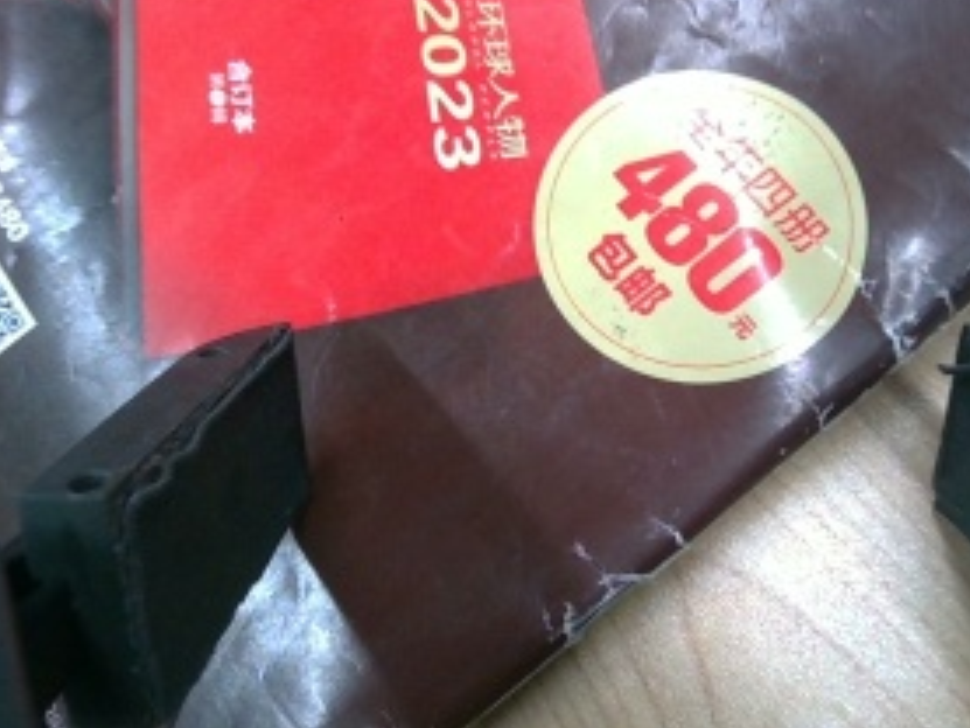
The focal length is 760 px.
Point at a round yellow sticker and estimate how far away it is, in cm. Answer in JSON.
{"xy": [698, 197], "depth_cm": 9.1}
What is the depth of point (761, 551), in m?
0.100
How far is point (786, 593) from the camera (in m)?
0.097
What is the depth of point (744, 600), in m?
0.097
